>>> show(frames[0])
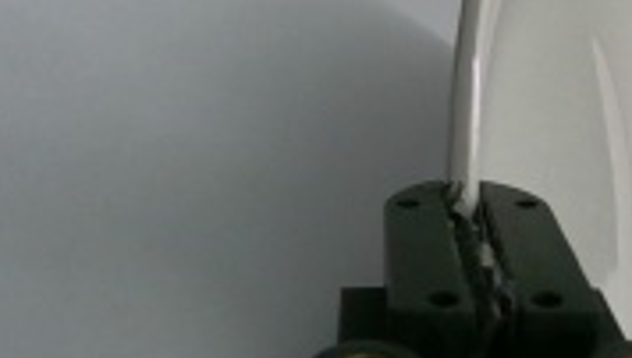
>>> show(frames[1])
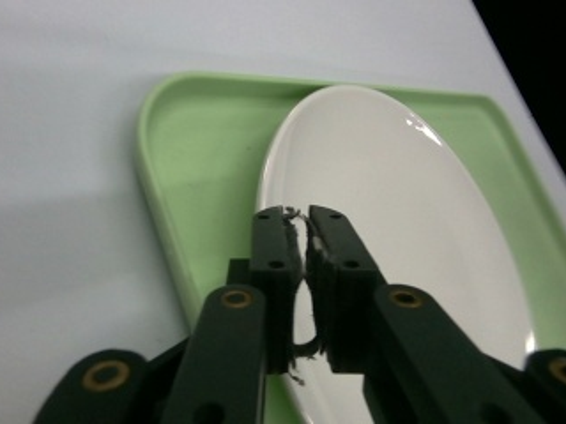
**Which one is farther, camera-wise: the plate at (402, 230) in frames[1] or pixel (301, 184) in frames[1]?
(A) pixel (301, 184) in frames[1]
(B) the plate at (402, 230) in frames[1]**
B

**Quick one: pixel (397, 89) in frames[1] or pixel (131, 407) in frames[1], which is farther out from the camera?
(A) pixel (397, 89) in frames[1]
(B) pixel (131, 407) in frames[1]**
A

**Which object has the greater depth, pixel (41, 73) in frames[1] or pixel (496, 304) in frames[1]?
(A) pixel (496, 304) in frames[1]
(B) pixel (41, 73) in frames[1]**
A

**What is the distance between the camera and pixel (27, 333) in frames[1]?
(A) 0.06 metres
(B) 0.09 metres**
B

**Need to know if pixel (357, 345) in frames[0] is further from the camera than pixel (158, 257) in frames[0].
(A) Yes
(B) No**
B

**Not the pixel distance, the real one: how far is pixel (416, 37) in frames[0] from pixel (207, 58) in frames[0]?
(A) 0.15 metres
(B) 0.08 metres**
B

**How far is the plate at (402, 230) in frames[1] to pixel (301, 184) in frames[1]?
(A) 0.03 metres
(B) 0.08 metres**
B

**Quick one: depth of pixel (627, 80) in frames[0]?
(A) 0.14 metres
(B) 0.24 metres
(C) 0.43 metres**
B

